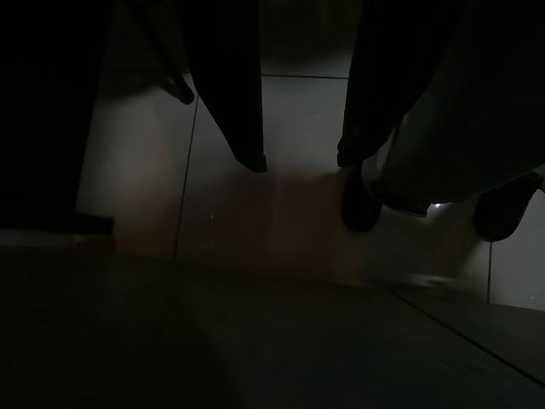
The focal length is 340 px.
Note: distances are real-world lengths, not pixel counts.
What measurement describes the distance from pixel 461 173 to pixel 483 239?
46.6 centimetres

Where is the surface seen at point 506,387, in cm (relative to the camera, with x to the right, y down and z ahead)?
(8.7, 6.5, 12.3)

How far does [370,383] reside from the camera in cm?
11.3

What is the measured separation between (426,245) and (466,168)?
43.9cm

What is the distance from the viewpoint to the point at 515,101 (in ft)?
0.442

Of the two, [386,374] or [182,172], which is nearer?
[386,374]

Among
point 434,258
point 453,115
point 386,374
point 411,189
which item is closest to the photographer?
point 386,374

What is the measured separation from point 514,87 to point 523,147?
4.3 centimetres

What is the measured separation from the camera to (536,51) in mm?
115

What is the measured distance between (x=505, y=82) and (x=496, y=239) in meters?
0.537

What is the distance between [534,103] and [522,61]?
0.021 meters

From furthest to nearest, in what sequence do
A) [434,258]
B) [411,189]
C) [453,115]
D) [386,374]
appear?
[434,258]
[411,189]
[453,115]
[386,374]

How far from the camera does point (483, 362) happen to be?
15.8 cm

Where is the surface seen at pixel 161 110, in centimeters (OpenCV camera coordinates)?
(-22.6, -20.4, 68.5)

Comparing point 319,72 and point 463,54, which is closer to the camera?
point 463,54

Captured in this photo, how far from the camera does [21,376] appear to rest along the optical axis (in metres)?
0.097

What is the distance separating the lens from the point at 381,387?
0.110 meters

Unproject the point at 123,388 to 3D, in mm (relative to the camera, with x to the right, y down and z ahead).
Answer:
(-43, 52, 97)

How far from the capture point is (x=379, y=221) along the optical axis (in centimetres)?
60.5

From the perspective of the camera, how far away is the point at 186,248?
64.8cm

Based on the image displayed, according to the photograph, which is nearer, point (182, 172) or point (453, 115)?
point (453, 115)

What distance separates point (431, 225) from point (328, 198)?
0.186 metres

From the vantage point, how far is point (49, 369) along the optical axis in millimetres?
103
